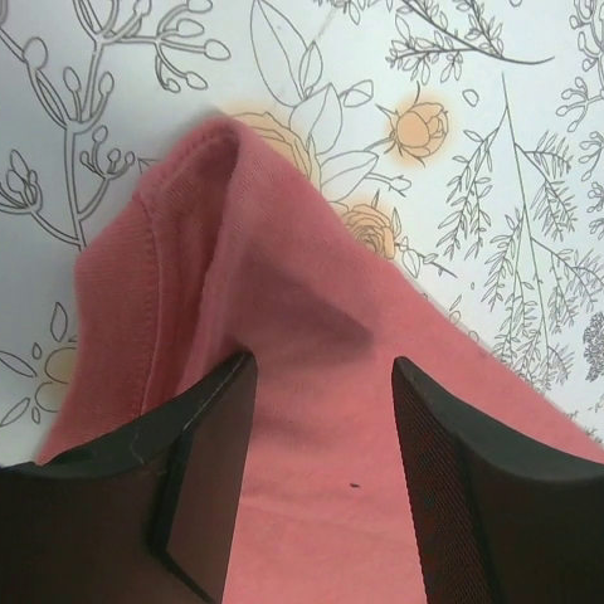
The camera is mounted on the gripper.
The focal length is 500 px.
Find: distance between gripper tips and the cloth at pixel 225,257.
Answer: about 45 millimeters
